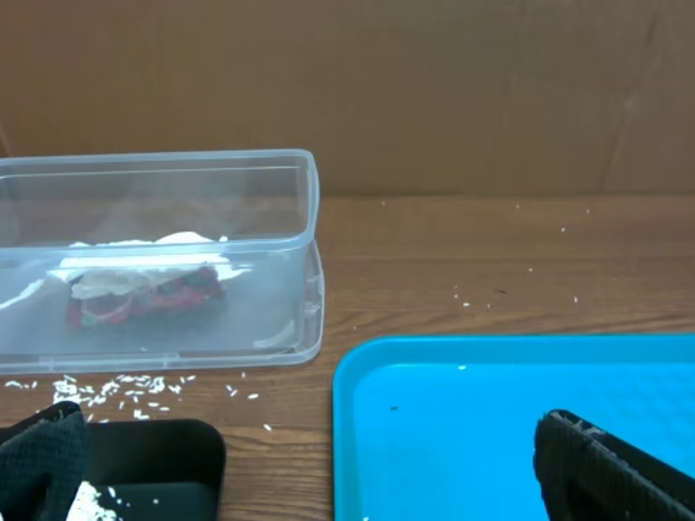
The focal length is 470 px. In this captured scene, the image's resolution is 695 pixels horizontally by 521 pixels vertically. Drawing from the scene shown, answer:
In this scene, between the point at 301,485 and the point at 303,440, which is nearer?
the point at 301,485

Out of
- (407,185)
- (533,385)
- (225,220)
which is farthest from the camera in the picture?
(407,185)

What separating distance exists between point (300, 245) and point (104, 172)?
0.858ft

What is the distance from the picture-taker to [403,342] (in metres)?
0.343

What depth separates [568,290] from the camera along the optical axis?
17.19 inches

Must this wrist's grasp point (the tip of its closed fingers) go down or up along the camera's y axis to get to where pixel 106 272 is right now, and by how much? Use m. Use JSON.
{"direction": "up", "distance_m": 0.026}

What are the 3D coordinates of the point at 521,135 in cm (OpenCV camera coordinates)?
(21.0, -15.1, 58.2)

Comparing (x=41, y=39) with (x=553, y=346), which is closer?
(x=553, y=346)

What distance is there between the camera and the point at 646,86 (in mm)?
558

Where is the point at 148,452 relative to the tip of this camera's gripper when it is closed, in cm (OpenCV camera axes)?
(-10.1, 7.1, 15.3)

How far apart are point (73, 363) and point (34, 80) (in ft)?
1.301

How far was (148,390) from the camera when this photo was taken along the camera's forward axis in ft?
1.053

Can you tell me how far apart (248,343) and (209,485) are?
112 mm

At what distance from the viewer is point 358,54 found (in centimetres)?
52.6

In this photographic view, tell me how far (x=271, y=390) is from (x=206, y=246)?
0.110 meters

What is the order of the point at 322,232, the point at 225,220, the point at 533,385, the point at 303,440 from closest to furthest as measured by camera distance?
the point at 303,440 → the point at 533,385 → the point at 225,220 → the point at 322,232

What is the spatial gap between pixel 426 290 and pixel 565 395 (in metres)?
0.149

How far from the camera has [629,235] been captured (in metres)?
0.529

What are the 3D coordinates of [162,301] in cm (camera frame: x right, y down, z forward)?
(-13.0, 2.9, 32.2)

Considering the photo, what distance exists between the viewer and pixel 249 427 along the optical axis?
0.973 ft

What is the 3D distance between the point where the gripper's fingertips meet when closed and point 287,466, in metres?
0.201

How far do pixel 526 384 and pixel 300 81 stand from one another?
0.400 meters

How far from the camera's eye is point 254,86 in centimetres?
54.2

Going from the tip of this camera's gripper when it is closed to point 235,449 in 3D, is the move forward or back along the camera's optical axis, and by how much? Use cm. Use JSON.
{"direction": "forward", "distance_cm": 18.8}

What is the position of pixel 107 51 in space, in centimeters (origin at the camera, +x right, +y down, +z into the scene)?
(-27.7, -24.2, 52.4)

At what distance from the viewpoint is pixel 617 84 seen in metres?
0.555
